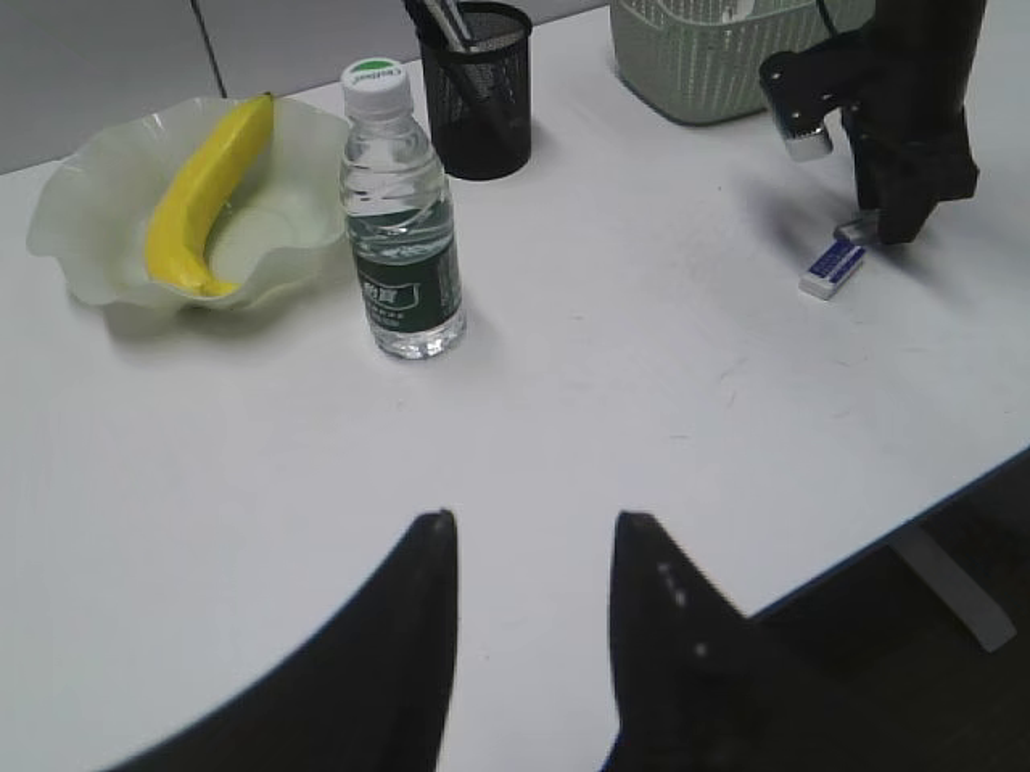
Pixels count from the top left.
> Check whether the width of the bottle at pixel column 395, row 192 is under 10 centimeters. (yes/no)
Yes
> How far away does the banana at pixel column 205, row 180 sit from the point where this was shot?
54.2 centimeters
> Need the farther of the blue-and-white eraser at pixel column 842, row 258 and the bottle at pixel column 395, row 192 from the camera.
The blue-and-white eraser
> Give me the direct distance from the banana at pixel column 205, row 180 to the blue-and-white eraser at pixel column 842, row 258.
42.6 centimeters
